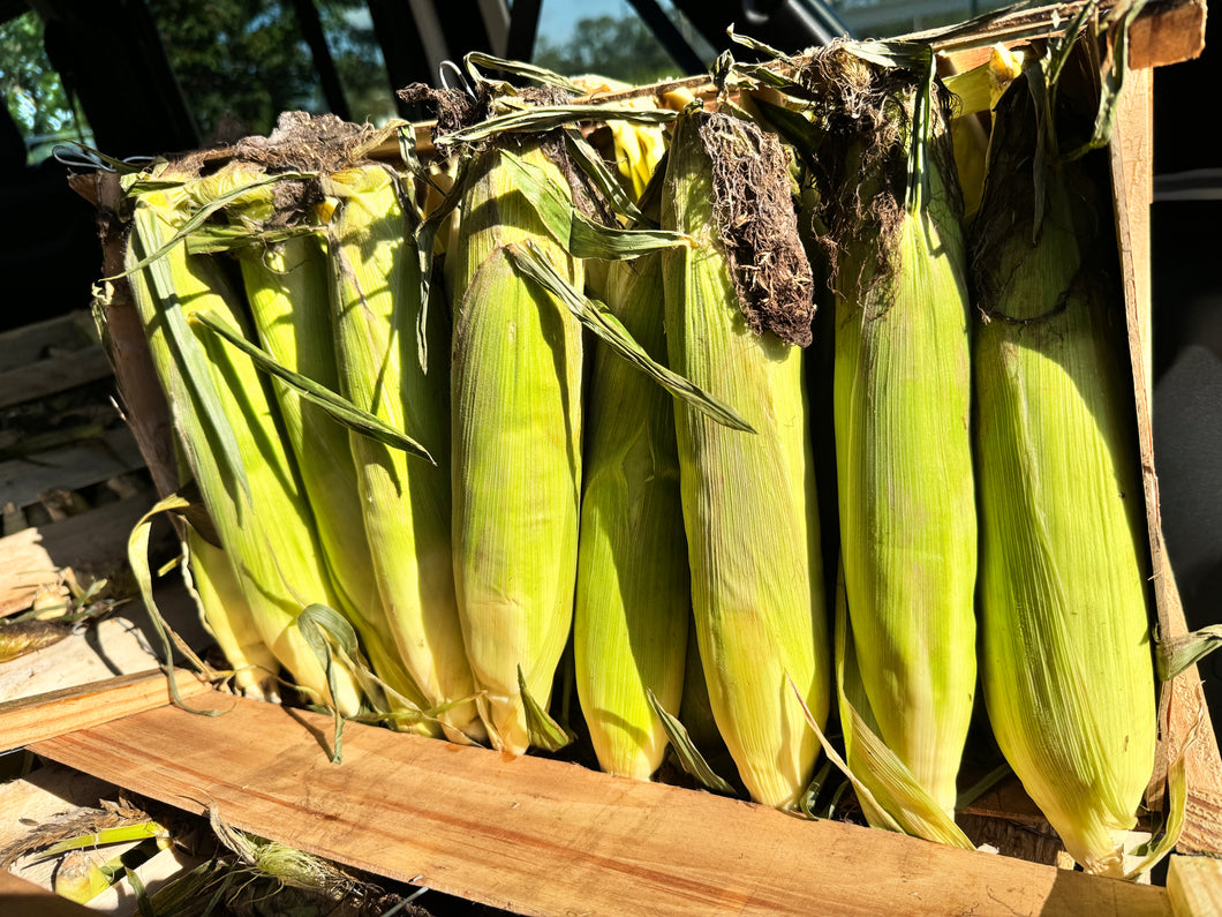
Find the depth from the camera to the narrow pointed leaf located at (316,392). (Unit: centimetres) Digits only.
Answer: 41.4
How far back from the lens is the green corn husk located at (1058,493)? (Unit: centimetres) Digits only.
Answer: 33.1
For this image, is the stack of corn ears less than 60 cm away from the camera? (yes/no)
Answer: Yes.
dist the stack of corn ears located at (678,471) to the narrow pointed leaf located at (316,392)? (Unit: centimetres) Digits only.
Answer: 14.7
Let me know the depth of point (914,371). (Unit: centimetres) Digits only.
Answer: 33.7
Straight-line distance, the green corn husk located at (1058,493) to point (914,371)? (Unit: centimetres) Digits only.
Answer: 5.9
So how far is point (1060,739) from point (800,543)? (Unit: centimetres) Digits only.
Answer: 10.2
